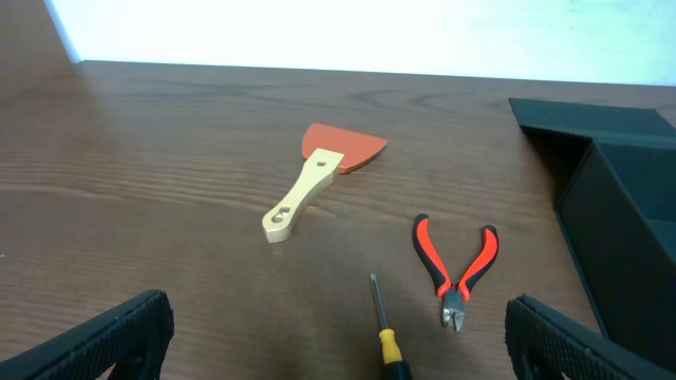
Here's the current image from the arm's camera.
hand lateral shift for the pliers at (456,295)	8.7 centimetres right
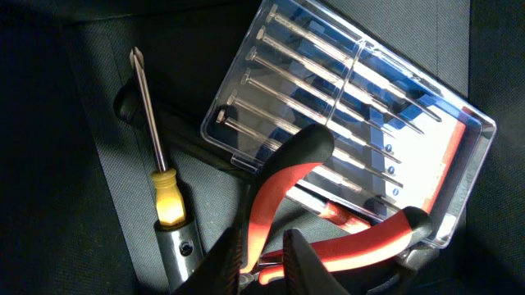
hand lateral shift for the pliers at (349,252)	3.3 centimetres right
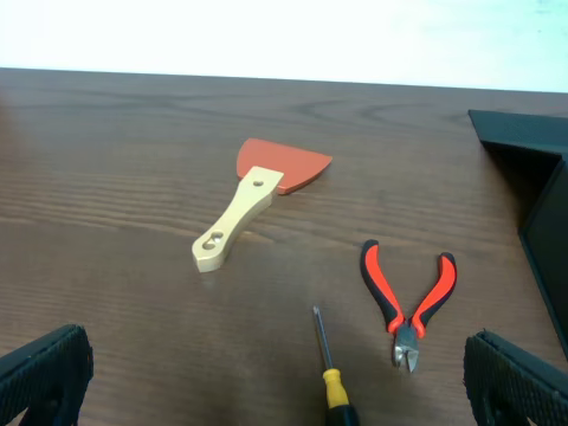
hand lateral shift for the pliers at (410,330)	8.7 centimetres right
